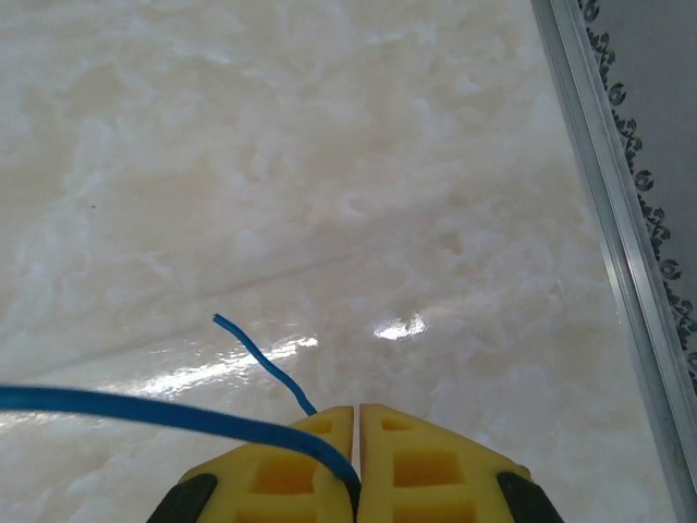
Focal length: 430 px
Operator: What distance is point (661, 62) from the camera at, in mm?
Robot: Estimated at 236 mm.
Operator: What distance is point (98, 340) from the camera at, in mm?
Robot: Estimated at 225 mm.
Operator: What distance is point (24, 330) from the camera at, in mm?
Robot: Estimated at 225 mm.
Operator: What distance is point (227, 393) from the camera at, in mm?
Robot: Estimated at 224 mm.
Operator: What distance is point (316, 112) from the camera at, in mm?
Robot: Estimated at 237 mm.
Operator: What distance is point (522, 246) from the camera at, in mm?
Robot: Estimated at 233 mm.
